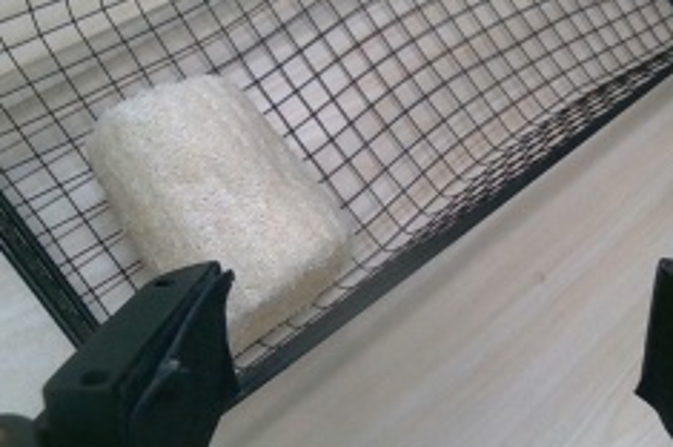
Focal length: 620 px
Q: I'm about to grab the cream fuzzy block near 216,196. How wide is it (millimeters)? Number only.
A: 57
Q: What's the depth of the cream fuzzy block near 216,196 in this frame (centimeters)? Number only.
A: 18.7
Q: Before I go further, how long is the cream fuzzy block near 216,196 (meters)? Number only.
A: 0.083
